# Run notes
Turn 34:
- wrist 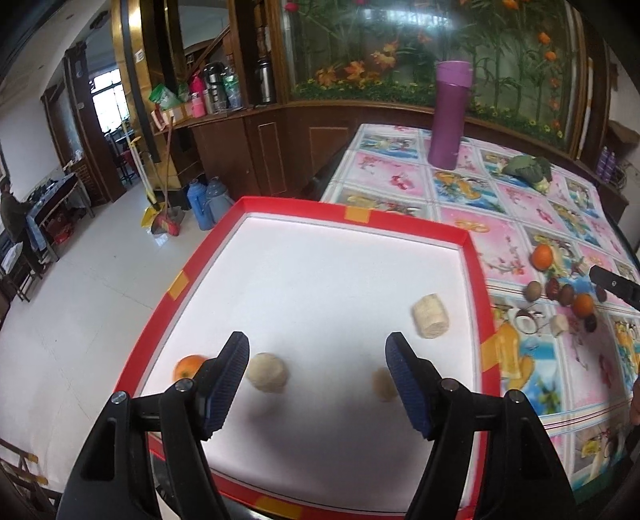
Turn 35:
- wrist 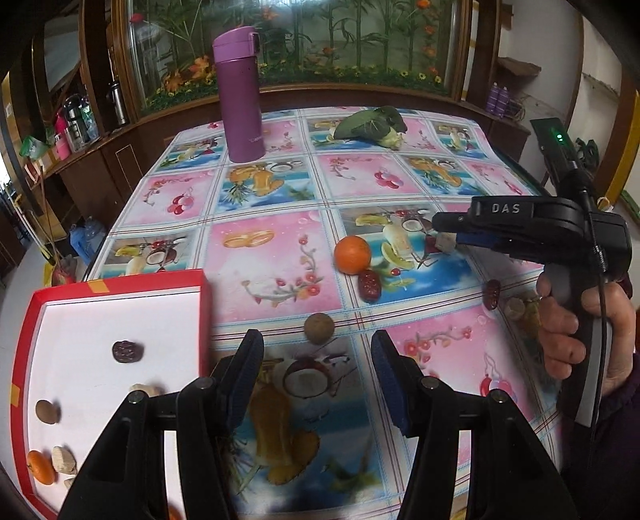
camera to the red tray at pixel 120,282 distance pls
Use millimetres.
174 mm

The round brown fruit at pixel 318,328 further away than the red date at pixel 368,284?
No

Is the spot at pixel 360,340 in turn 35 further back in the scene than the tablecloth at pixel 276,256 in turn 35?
No

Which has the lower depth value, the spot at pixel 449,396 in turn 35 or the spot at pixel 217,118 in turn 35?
The spot at pixel 449,396 in turn 35

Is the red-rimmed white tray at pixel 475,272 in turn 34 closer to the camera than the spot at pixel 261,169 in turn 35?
Yes

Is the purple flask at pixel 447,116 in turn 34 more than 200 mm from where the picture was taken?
Yes

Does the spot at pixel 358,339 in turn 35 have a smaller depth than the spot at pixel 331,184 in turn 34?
Yes

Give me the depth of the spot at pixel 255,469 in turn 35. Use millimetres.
120 mm

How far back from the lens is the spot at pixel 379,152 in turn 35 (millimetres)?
389 mm

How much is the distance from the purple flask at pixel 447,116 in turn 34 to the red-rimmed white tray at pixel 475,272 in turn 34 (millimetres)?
322 mm

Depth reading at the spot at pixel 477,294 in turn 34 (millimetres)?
188 mm

